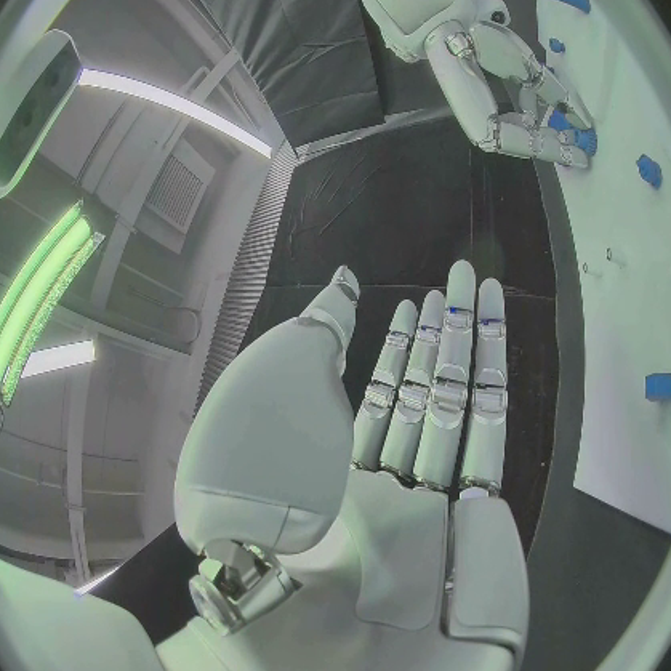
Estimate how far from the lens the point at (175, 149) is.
1.37 metres.
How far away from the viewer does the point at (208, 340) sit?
1.59 metres.
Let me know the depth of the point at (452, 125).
0.77 metres.
